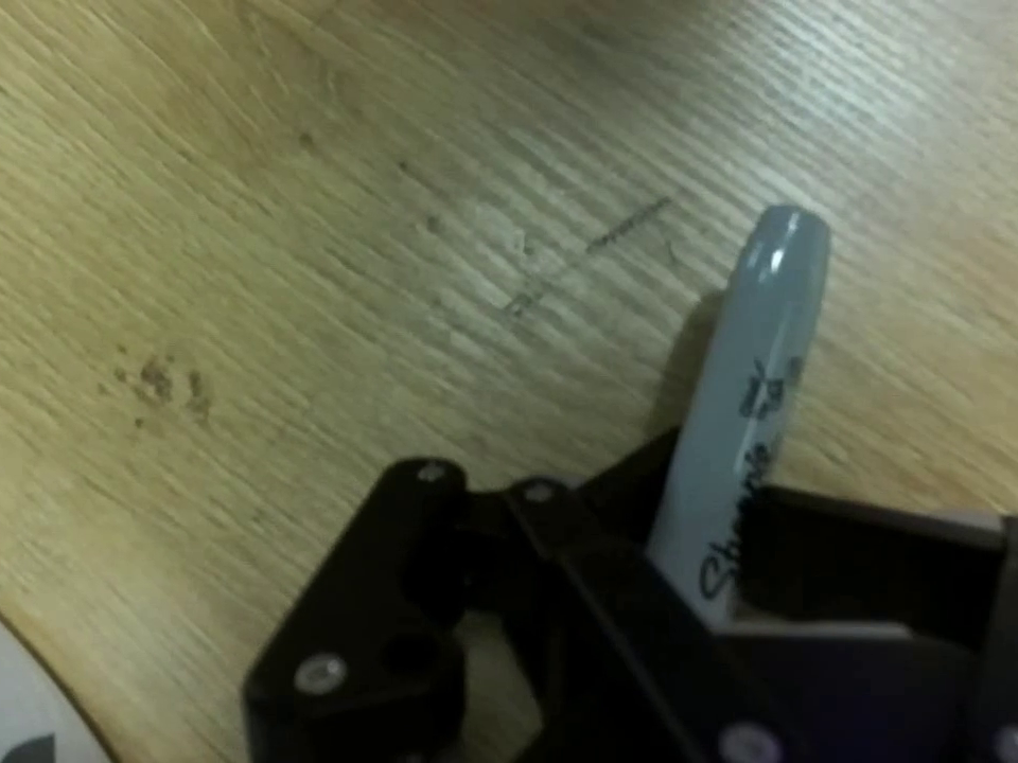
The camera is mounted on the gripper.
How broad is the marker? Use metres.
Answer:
0.017
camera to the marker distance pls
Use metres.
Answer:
0.138
